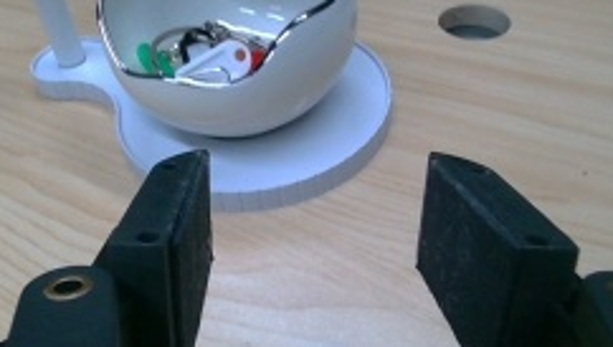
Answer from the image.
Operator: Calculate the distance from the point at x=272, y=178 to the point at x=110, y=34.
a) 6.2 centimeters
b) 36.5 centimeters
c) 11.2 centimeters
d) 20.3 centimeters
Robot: c) 11.2 centimeters
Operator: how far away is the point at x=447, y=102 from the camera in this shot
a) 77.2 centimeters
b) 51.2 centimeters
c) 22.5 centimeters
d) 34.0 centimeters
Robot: d) 34.0 centimeters
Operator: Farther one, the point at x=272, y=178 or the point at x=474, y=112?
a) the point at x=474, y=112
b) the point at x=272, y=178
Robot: a) the point at x=474, y=112
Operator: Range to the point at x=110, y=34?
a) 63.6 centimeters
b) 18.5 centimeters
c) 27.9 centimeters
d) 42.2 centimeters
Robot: c) 27.9 centimeters
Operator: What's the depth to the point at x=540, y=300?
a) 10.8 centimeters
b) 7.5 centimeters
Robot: b) 7.5 centimeters
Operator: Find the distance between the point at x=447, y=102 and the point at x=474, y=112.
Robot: 1.8 centimeters
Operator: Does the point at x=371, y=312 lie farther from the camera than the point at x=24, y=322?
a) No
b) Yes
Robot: b) Yes
